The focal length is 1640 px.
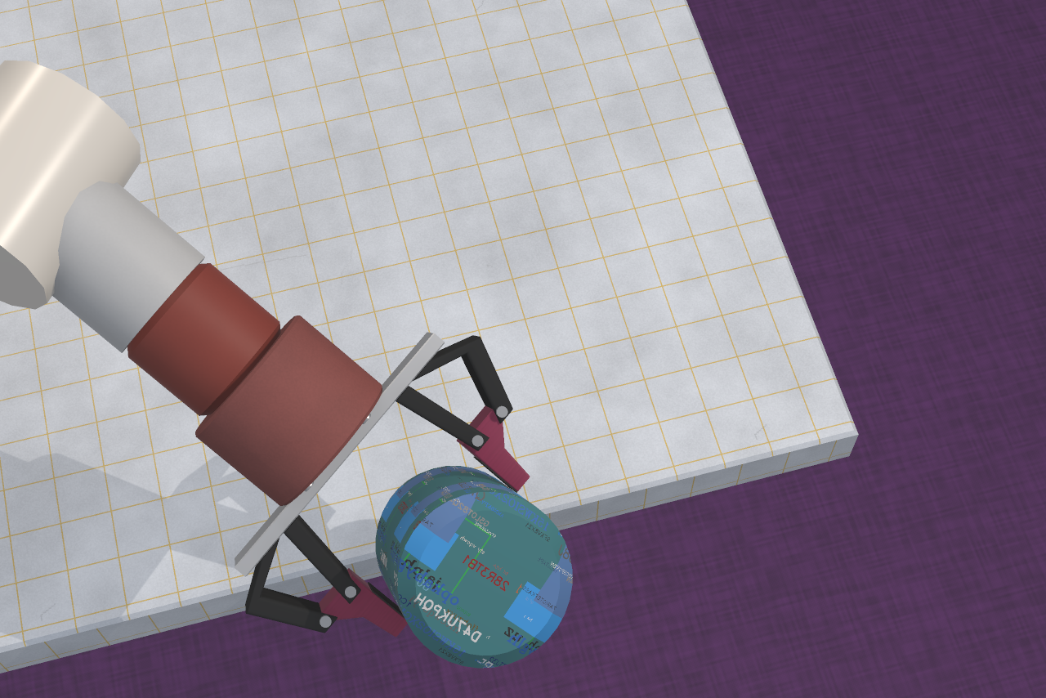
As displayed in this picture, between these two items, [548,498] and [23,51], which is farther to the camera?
[23,51]

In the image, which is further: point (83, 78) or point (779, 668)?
point (779, 668)

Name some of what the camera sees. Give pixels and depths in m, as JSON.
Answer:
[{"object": "jar", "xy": [473, 566], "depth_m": 0.602}]

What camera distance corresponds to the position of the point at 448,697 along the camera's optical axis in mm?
1423

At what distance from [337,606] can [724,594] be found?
0.87 m

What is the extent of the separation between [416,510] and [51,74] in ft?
0.70

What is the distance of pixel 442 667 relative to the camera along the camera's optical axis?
1.44m

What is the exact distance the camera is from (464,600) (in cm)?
60.1

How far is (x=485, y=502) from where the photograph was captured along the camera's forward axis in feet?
1.98

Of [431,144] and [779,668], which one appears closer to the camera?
[431,144]

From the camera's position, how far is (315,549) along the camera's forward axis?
0.64 meters

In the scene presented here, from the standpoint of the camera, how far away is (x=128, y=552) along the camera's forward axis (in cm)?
75.6

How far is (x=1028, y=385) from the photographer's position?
1.56 metres

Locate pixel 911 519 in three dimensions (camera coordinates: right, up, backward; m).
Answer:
(0.355, -0.156, -1.495)

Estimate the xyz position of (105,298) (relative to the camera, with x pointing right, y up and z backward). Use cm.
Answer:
(-15.6, 1.9, -61.0)

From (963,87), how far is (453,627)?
1.27 meters

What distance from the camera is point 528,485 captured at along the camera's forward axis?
0.77 metres

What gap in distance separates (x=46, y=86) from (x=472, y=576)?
0.789 feet
